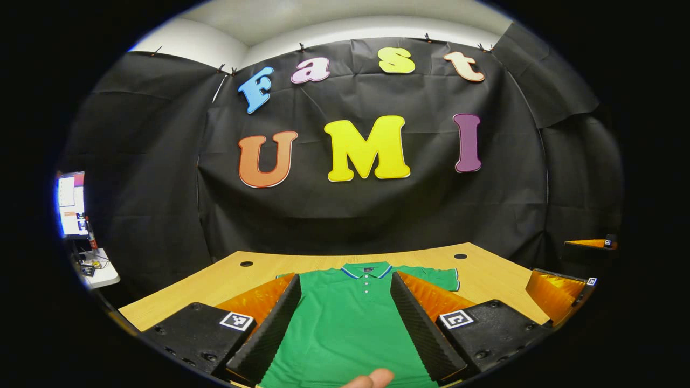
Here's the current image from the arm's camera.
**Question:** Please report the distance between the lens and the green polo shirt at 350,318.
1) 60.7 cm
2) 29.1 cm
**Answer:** 2) 29.1 cm

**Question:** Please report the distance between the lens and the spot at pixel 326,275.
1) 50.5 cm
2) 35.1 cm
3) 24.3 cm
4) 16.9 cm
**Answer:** 1) 50.5 cm

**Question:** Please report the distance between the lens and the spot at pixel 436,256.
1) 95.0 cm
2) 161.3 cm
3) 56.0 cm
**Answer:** 3) 56.0 cm

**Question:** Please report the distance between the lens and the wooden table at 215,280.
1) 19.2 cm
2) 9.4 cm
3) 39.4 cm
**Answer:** 3) 39.4 cm

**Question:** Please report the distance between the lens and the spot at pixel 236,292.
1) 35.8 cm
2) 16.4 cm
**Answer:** 1) 35.8 cm

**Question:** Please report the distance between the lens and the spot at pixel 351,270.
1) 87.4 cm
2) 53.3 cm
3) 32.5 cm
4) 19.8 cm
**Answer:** 2) 53.3 cm

